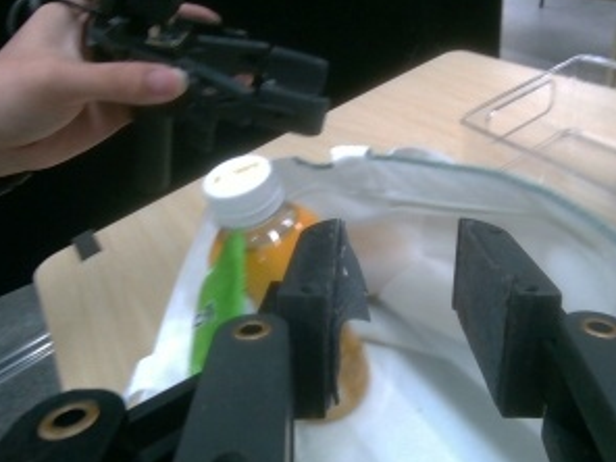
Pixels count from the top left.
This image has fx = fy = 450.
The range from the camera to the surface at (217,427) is 5.1 cm.
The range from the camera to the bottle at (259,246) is 19.7 cm.
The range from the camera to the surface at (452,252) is 30.1 cm.
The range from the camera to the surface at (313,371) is 7.6 cm.
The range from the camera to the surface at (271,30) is 126.8 cm.
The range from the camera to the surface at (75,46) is 25.9 cm.
